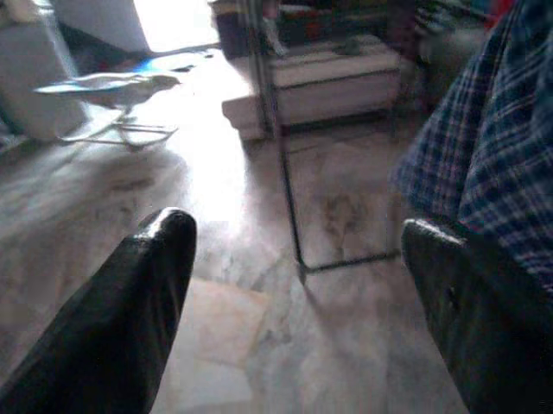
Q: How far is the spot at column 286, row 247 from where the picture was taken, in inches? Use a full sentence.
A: Seen from the camera, the spot at column 286, row 247 lies at a depth of 39.6 inches.
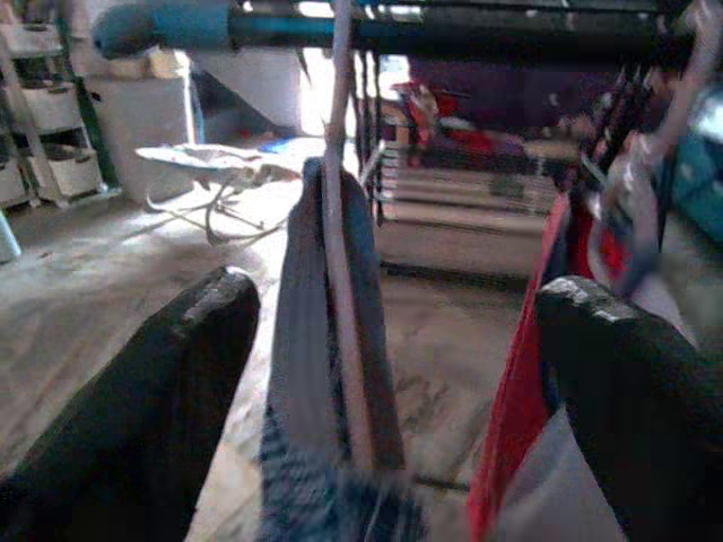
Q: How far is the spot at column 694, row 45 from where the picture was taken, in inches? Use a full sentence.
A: Seen from the camera, the spot at column 694, row 45 lies at a depth of 8.4 inches.
